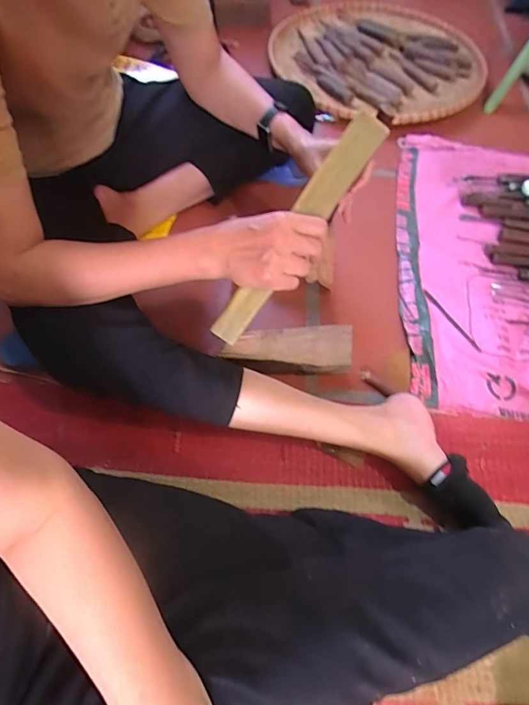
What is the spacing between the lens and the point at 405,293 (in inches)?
26.58

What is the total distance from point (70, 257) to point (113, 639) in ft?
1.183

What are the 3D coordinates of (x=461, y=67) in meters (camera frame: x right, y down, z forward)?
(0.441, -0.632, 0.969)

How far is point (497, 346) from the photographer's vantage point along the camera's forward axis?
2.094ft

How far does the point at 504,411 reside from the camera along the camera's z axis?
0.588 meters

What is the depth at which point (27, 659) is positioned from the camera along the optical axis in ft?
0.931

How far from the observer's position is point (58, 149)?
56.5cm

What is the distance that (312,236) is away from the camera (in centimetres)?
44.3

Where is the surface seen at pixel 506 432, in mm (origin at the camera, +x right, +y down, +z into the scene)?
(343, 116, 560)

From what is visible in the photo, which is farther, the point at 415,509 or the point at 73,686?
the point at 415,509

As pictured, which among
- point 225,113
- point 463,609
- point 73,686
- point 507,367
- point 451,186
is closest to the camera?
point 73,686

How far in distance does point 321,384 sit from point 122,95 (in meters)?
0.545

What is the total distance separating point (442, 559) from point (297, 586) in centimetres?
14.8

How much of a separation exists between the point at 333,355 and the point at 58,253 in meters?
0.371

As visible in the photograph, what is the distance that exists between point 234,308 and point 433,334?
0.348 metres

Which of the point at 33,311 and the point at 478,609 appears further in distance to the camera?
the point at 33,311

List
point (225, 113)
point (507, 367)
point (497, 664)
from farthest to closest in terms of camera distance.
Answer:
1. point (225, 113)
2. point (507, 367)
3. point (497, 664)

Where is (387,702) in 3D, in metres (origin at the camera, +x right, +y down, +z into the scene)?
(0.136, 0.390, 0.404)

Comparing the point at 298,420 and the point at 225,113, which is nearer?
the point at 298,420

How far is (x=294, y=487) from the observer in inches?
20.38

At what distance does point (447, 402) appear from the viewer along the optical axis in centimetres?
58.1

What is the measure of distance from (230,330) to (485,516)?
0.367m

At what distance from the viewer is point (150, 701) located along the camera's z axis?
238 mm
